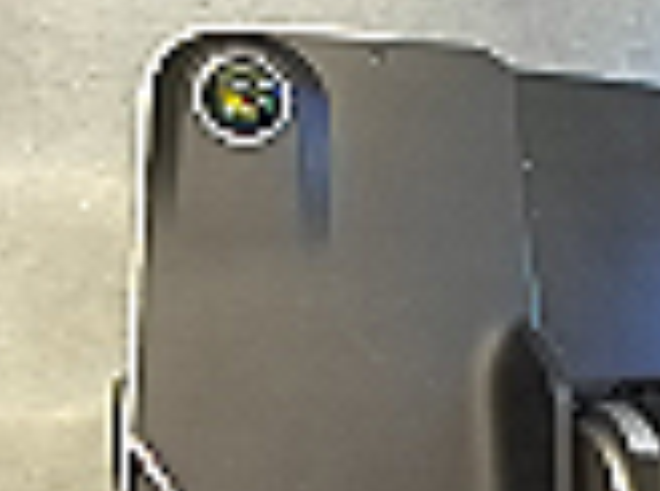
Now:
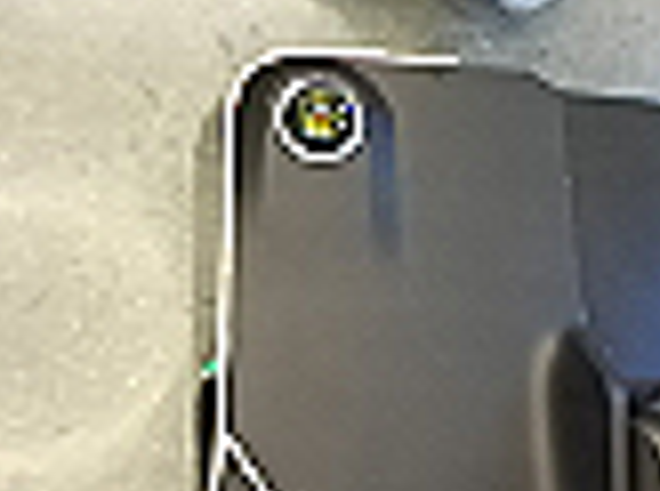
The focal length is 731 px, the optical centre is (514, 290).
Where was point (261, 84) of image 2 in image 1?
[181, 60]
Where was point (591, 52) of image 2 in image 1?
[568, 31]
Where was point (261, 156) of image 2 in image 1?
[178, 139]
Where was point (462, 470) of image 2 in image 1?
[395, 478]
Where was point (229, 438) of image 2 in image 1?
[137, 443]
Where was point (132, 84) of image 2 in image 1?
[77, 63]
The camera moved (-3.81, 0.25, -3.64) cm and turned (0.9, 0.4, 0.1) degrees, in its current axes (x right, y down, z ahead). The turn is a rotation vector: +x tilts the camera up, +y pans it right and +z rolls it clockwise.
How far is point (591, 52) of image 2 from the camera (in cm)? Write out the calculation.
Match in image 1: (568, 31)
Lens distortion: small
With the camera's turn undone = (568, 31) rotated by (-0.9, -0.4, -0.1) degrees = (562, 44)
Shift in x = 562 - 591 = -29 px
Pixels from centre = 562 - 514 = 48 px
Depth = (focal length * move right - pixels from centre * move ahead) / shift = (731 * (-3.81) - 48 * (-3.64)) / (-29) = (-2785.11 - (-174.72)) / (-29) = -2610.39 / (-29) = 90.0 cm
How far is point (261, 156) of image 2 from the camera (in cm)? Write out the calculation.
Match in image 1: (178, 139)
Lens distortion: small
With the camera's turn undone = (178, 139) rotated by (-0.9, -0.4, -0.1) degrees = (173, 151)
Shift in x = 173 - 261 = -88 px
Pixels from centre = 173 - 514 = -341 px
Depth = (focal length * move right - pixels from centre * move ahead) / shift = (731 * (-3.81) - (-341) * (-3.64)) / (-88) = (-2785.11 - 1241.24) / (-88) = -4026.35 / (-88) = 45.8 cm
